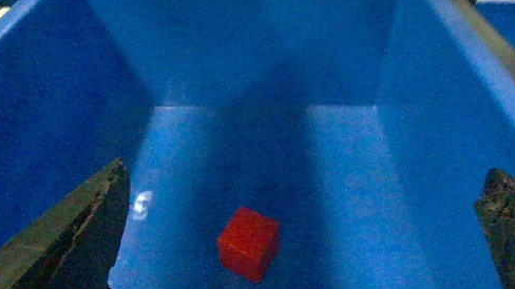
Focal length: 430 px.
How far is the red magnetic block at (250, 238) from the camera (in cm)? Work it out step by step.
True size ≈ 4.7 cm
Edge pixels: (234, 270), (263, 216)
Apparent size = √((263 - 234)² + (270 - 216)²) = 61 px
Distance from the camera = focal length × true size / apparent size = 430 × 4.7 / 61 = 33.1 cm
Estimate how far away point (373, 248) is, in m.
0.354
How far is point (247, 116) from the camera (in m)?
0.486
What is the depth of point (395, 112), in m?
0.428
